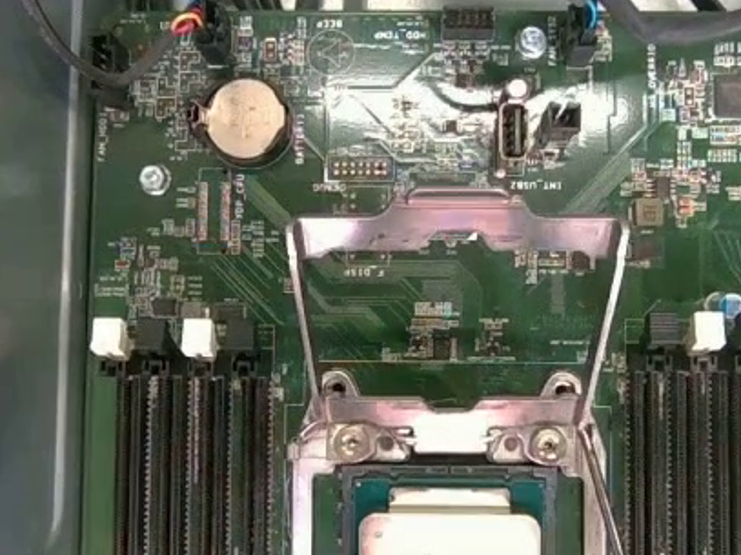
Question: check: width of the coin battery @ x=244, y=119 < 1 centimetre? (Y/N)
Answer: N.

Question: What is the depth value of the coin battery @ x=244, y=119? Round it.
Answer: Close to 18 centimetres.

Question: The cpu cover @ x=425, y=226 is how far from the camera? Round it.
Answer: The camera is 18 centimetres from the cpu cover @ x=425, y=226.

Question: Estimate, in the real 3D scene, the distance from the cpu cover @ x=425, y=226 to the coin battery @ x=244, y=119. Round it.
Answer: 5 centimetres or so.

